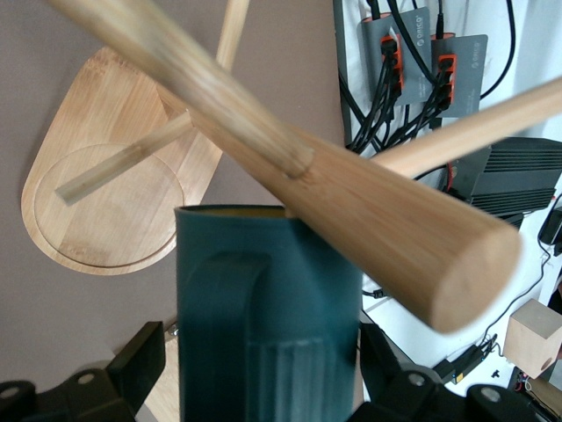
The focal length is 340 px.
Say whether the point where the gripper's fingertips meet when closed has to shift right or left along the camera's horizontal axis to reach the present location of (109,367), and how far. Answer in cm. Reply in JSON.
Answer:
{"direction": "left", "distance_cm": 4.9}

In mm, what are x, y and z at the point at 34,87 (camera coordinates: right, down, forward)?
(-184, -94, 249)

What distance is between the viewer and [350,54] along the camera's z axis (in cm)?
36.4

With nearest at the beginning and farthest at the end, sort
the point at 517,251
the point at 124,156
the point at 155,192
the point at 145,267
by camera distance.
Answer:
the point at 517,251, the point at 124,156, the point at 155,192, the point at 145,267

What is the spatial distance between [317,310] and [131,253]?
272mm

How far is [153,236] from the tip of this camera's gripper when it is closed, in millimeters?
208

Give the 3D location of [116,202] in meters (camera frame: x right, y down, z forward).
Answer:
(-0.149, -0.011, 0.302)

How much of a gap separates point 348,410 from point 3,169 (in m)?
0.295

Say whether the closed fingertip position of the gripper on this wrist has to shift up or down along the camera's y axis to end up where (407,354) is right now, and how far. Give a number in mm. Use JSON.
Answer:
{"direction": "down", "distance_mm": 242}

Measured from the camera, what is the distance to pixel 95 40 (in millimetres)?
254

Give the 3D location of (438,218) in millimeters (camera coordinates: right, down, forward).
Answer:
(29, 1, 64)

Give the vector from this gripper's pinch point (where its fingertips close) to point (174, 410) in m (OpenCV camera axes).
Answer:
(-0.131, 0.190, 0.272)

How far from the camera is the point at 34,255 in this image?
0.297 metres

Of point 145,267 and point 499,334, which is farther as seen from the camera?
point 499,334

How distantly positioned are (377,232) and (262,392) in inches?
2.64

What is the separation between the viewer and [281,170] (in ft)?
0.306

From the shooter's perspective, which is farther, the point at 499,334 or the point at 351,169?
the point at 499,334

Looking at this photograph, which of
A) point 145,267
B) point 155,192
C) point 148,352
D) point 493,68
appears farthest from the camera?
point 493,68

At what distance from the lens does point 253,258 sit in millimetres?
102

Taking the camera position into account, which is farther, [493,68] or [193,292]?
[493,68]

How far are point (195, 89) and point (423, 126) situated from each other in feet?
1.356

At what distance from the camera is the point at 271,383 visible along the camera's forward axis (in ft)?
0.345

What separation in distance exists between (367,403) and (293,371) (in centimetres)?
2.7

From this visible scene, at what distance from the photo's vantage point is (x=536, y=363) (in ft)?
3.087

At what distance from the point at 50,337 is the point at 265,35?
358mm

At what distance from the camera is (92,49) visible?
0.837 feet

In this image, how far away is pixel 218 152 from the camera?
1.064ft
